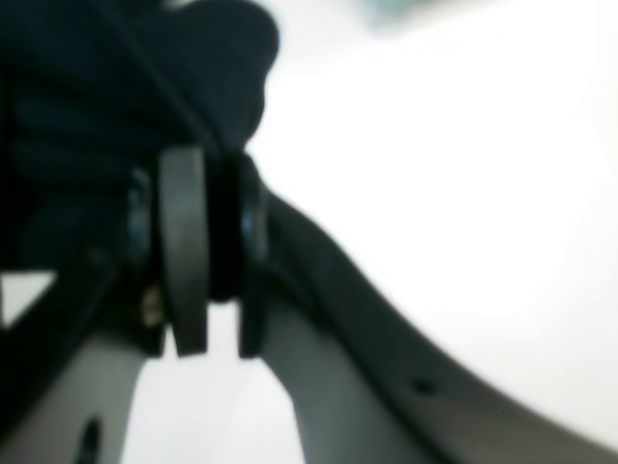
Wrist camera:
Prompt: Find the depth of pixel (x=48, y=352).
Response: 5.9 cm

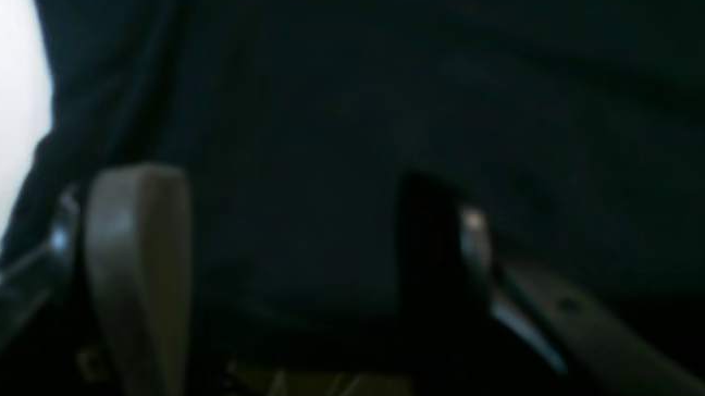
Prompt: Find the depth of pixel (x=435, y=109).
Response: 17.4 cm

